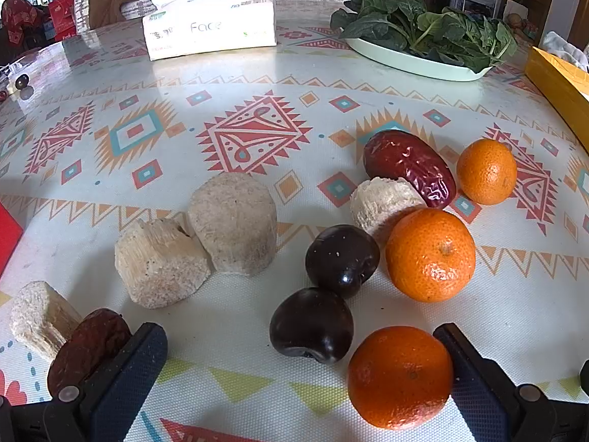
(1) Taking the pale cut chunk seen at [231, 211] as the fixed target, in which direction, right or left, must the orange seen at [431, 248] travel within the frame?
Solution: left
(2) Can you tell me if the pale cut chunk is narrow enough for a gripper that opens to 6 cm? Yes or no?
Solution: yes
(3) In the wrist camera image, does the pale cut chunk need to be moved right or left to be at the red date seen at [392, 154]?
Solution: right
(4) From the orange seen at [431, 248], is the red date down or up in the frame?
Solution: up
